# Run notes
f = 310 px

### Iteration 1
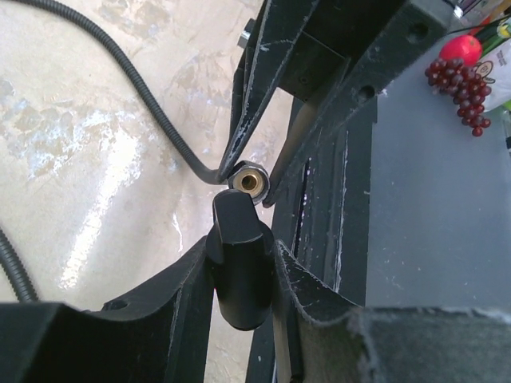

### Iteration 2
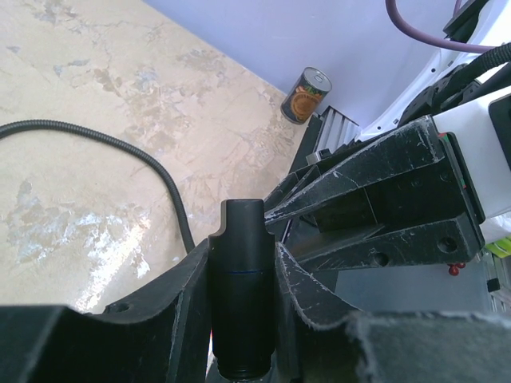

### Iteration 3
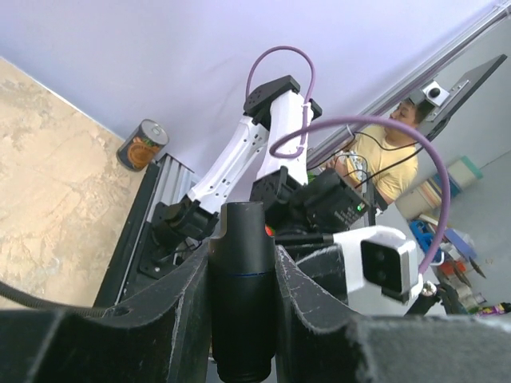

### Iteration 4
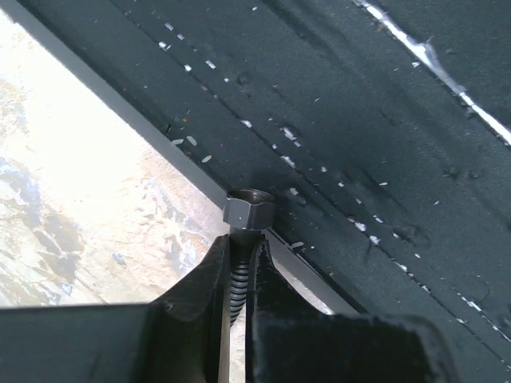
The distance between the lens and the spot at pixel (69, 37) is 0.14 m.
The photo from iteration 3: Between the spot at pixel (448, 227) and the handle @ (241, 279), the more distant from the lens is the spot at pixel (448, 227).
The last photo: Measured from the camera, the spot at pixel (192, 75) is 0.13 m away.
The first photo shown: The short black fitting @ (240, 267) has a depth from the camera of 0.11 m.
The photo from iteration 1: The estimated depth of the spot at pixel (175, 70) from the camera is 0.42 m.
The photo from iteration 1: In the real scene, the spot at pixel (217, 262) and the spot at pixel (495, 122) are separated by 0.86 m, point to point.
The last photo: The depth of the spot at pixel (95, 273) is 0.19 m.
